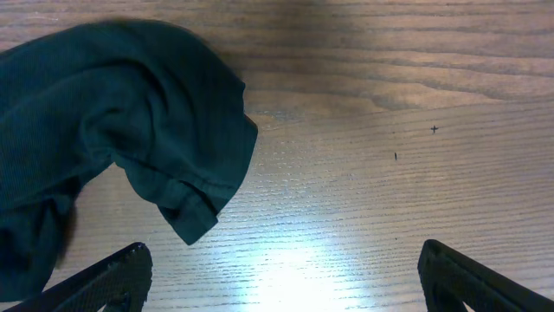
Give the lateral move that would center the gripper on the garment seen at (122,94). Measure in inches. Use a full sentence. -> Relative to the jaws, the side-to-side position of the garment is 3.9 inches left.
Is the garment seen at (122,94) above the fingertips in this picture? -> Yes.
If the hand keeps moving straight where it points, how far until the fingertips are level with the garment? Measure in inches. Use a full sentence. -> In the gripper's forward direction, the gap from the tips to the garment measures 4.2 inches.
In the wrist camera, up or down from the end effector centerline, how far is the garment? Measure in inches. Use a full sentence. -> The up/down offset of the garment from the tool axis, in the gripper's own frame, is 1.1 inches up.
